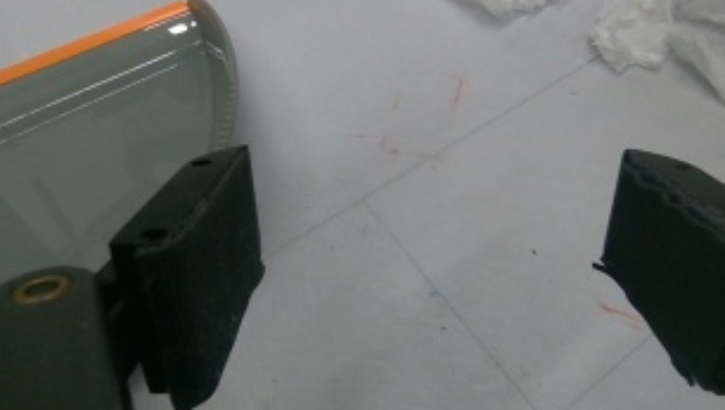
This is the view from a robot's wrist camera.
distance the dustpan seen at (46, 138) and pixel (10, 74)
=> 41 mm.
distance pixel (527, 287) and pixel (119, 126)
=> 165 mm.
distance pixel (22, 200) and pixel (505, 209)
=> 173 mm.
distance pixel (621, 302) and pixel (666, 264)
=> 79 mm.
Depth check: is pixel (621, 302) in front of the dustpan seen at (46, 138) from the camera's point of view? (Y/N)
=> Y.
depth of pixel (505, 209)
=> 175 mm.
